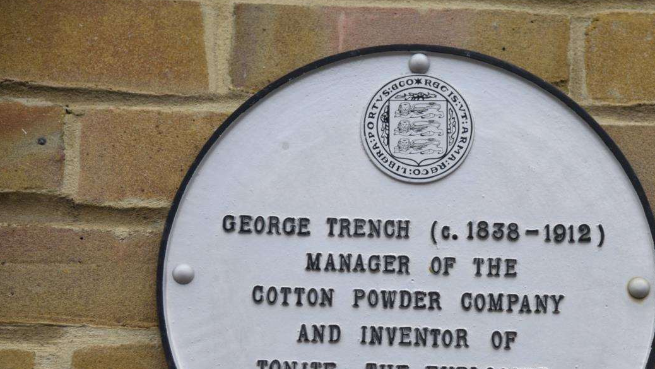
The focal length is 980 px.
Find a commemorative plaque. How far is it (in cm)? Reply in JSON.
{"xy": [412, 290], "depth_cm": 60.0}
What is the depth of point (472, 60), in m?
0.62
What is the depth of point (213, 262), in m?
0.60
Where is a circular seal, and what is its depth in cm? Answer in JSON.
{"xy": [418, 128], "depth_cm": 61.0}
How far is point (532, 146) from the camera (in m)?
0.61
